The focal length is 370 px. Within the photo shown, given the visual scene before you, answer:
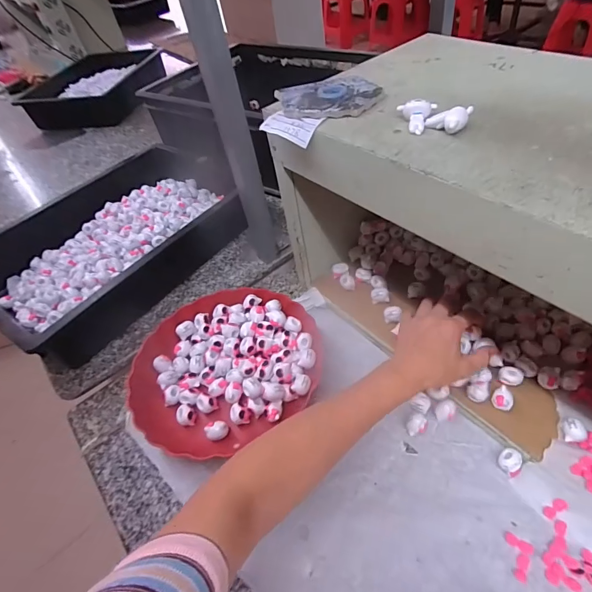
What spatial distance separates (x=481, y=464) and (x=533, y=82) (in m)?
0.408

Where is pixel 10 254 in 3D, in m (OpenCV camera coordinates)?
(-0.511, -0.075, 0.707)

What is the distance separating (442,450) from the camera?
1.371 feet

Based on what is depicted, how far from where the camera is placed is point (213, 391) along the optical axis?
0.497 meters

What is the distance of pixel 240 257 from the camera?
690mm

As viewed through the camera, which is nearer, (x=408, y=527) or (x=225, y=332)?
(x=408, y=527)

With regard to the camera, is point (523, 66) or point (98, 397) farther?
point (98, 397)

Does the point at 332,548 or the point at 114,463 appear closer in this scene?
the point at 332,548

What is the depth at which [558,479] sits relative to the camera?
368 millimetres

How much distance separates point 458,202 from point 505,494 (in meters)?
0.311

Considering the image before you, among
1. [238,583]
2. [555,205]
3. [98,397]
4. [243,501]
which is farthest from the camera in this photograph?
[98,397]

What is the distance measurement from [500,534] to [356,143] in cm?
39.8

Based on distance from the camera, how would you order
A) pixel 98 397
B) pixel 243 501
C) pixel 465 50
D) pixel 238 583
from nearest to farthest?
pixel 243 501 < pixel 238 583 < pixel 465 50 < pixel 98 397

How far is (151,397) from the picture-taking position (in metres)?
0.489

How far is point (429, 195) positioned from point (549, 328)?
0.309 m

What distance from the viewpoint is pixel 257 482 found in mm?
310

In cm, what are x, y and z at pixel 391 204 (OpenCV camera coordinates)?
(8.3, -7.9, 31.7)

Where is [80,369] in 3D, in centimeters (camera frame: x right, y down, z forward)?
(-31.6, 10.9, 57.5)

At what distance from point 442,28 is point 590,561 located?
2.580ft

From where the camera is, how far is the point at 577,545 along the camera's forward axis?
0.339m

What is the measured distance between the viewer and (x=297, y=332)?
0.525m

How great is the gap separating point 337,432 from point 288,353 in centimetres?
16.1

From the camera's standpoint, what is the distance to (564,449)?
0.377 m
